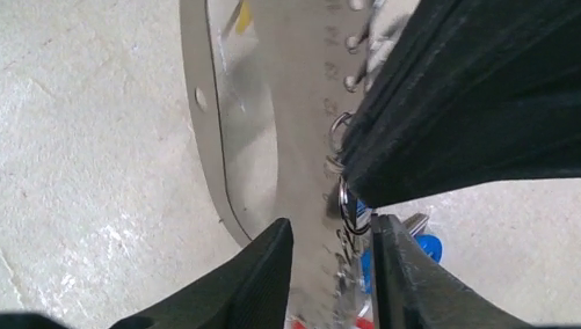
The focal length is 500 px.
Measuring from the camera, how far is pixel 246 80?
0.695ft

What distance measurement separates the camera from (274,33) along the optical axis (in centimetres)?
13.3

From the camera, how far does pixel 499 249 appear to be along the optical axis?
0.23 metres

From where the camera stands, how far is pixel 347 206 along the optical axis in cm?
12.9

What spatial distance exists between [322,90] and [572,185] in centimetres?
18.1

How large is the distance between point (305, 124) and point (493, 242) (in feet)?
0.47

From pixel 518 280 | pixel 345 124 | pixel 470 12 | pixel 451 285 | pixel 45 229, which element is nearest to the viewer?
pixel 470 12

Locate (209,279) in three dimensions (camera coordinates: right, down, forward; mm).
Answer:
(-15, 21, 97)

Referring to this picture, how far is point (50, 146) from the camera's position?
202mm

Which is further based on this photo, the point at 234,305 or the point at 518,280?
the point at 518,280

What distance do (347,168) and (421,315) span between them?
3.7 centimetres

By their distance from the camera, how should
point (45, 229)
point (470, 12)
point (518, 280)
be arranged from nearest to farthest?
1. point (470, 12)
2. point (45, 229)
3. point (518, 280)

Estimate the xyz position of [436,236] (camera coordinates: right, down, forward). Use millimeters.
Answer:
(68, 34, 227)

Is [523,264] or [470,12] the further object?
[523,264]

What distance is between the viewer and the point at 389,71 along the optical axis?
89 millimetres

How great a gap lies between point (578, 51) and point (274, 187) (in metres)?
0.16

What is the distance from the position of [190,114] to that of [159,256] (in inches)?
2.29

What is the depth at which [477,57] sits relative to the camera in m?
0.07

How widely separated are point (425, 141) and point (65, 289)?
166mm

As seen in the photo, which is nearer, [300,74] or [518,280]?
[300,74]

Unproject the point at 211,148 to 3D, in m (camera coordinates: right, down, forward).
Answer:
(-0.031, -0.007, 0.210)

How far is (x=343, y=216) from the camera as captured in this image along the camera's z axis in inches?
5.20

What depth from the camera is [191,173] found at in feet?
0.69
